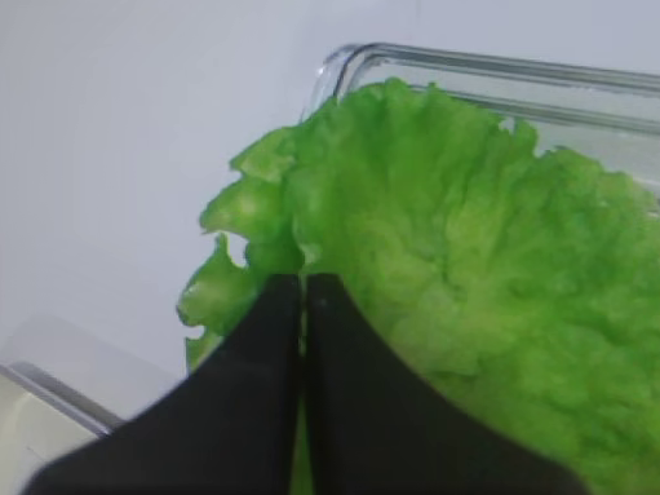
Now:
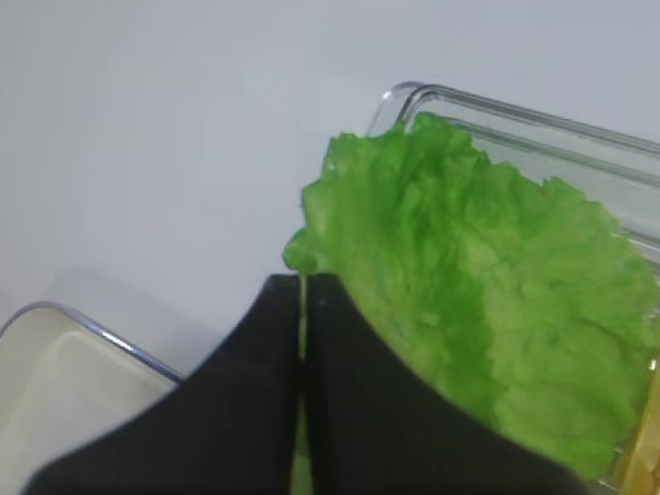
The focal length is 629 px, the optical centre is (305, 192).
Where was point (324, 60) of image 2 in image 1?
[278, 37]
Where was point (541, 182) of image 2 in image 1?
[544, 155]
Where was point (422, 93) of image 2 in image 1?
[364, 58]
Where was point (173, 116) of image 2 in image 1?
[120, 128]
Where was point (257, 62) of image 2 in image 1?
[205, 52]
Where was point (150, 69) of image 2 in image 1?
[93, 77]
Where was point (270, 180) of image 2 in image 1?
hidden
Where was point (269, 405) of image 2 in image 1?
on the gripper
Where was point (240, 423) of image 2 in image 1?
on the gripper
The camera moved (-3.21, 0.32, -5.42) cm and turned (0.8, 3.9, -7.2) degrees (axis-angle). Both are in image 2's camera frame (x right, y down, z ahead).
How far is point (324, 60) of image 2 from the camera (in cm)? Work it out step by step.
In image 1: (278, 37)
Lens distortion: small
With the camera's turn undone = (278, 37) rotated by (-0.8, -3.9, 7.2) degrees = (254, 41)
Disparity in x = 254 - 324 = -70 px
Pixels from centre = 254 - 305 = -51 px
Depth = (focal length * move right - pixels from centre * move ahead) / disparity = (629 * (-3.21) - (-51) * (-5.42)) / (-70) = (-2019.09 - 276.42) / (-70) = -2295.51 / (-70) = 32.8 cm
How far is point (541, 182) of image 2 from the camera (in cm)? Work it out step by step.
In image 1: (544, 155)
Lens distortion: small
With the camera's turn undone = (544, 155) rotated by (-0.8, -3.9, 7.2) degrees = (498, 191)
Disparity in x = 498 - 541 = -43 px
Pixels from centre = 498 - 305 = 193 px
Depth = (focal length * move right - pixels from centre * move ahead) / disparity = (629 * (-3.21) - 193 * (-5.42)) / (-43) = (-2019.09 - (-1046.06)) / (-43) = -973.03 / (-43) = 22.6 cm
